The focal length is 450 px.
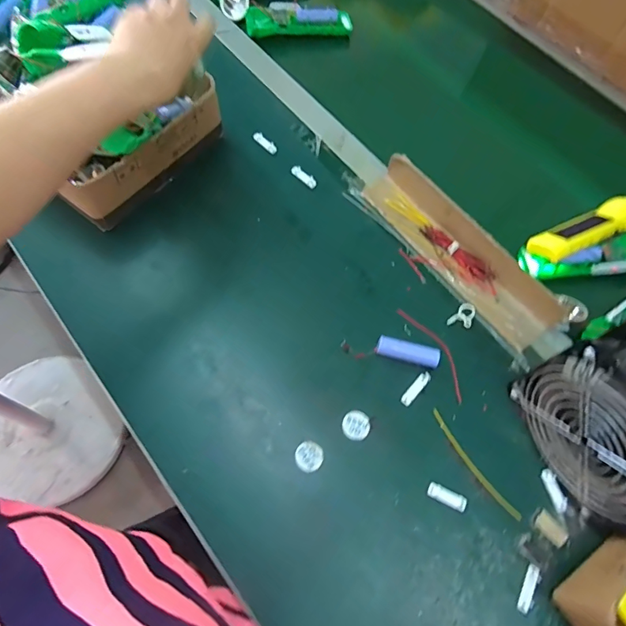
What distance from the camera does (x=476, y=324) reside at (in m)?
0.512

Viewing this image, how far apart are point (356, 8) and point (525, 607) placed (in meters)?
1.231

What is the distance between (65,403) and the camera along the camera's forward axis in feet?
3.718

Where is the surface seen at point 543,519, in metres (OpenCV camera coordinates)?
(0.223, 0.200, 0.429)

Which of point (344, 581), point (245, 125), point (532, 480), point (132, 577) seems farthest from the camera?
point (245, 125)

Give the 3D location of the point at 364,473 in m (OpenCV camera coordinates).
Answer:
(0.051, 0.159, 0.438)

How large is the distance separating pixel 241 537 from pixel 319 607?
92 mm

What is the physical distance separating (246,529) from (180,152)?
0.436 metres

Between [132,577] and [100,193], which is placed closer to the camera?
[132,577]

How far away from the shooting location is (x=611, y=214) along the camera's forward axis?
572mm

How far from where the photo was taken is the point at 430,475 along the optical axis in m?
0.438

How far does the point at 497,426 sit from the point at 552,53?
693 mm

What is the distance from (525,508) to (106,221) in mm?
544

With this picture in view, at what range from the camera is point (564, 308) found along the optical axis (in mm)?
509

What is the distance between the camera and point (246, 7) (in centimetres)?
73.3

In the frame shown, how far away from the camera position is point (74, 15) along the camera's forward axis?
522mm

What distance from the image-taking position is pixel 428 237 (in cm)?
55.5

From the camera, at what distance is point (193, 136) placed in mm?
558

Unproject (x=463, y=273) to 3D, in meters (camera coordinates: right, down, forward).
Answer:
(0.181, -0.047, 0.538)

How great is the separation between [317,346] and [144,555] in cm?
25.7

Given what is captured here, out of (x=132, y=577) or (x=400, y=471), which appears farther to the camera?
(x=400, y=471)

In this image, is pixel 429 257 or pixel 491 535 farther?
pixel 429 257

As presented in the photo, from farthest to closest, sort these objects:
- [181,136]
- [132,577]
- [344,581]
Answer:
[181,136] → [344,581] → [132,577]
